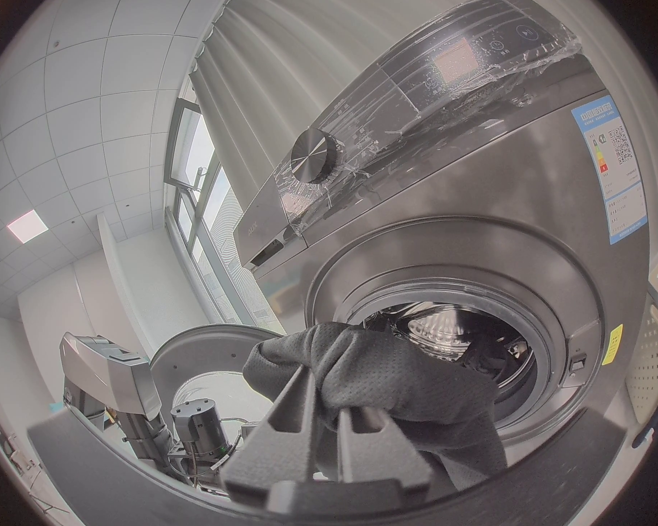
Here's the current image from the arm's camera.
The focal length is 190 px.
Has pixel column 267, row 232 got more than 0.2 metres of space between it and the camera?
(A) Yes
(B) No
A

Has pixel column 175, row 185 got more than 5 metres of space between it and the camera?
(A) Yes
(B) No
B

depth from camera for pixel column 158, row 277
(A) 2.76 metres
(B) 1.43 metres
A

Between pixel column 206, row 317 and pixel column 402, row 275, which is nearer the lens?
(A) pixel column 206, row 317
(B) pixel column 402, row 275
B

Is pixel column 198, row 121 set back farther from the camera than pixel column 187, row 187?
(A) Yes
(B) No
B

